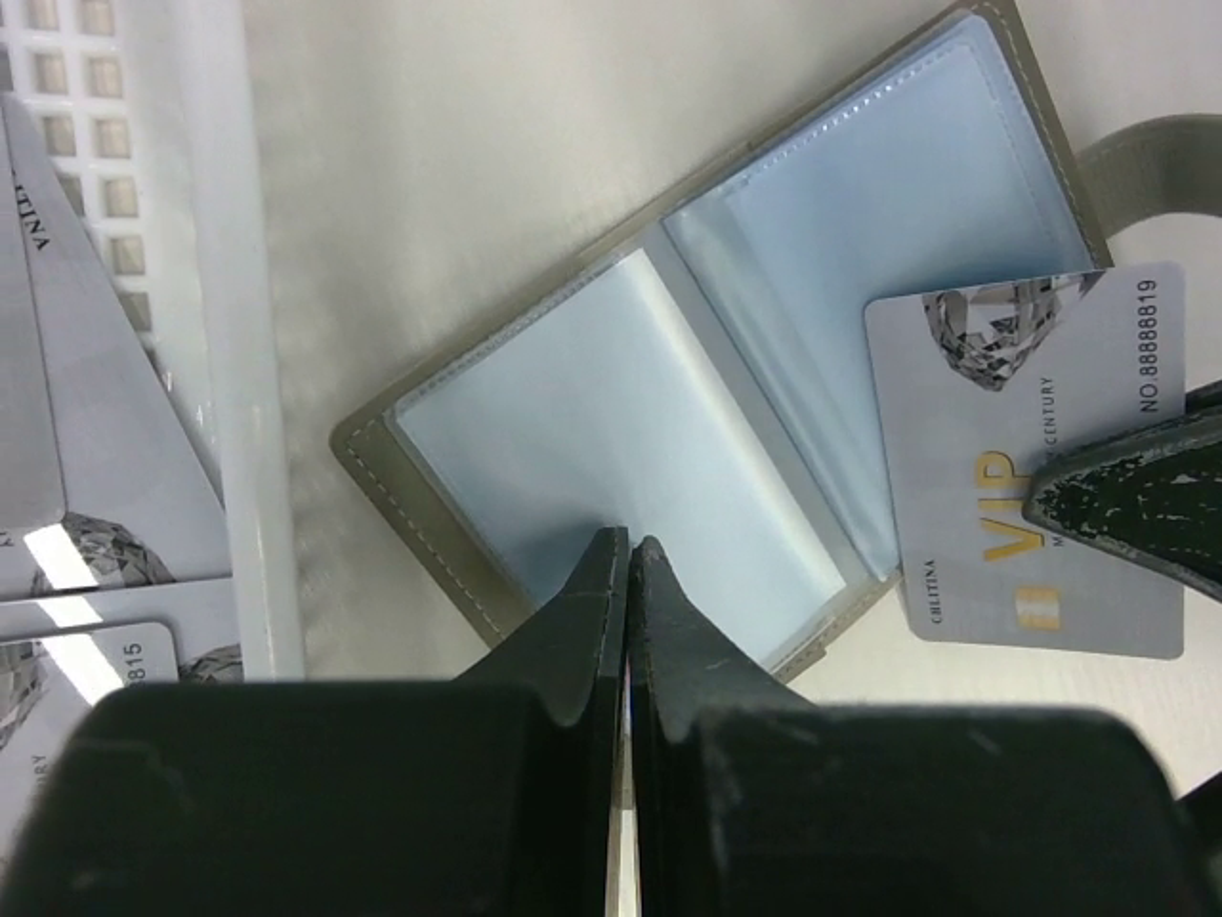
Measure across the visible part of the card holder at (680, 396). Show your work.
Real size ≈ 16.0 cm
Edges: (468, 616), (1077, 191)
Apparent size = √((1077 - 468)² + (616 - 191)²) = 743 px
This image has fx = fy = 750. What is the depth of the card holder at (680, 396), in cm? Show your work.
Depth = focal length · real size / apparent size = 750 · 16.0 / 743 = 16.2 cm
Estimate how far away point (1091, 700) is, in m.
0.202
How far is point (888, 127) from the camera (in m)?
0.153
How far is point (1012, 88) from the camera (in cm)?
15.6
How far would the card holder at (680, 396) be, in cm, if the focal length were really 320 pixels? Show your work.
Depth = focal length · real size / apparent size = 320 · 16.0 / 743 = 6.9 cm
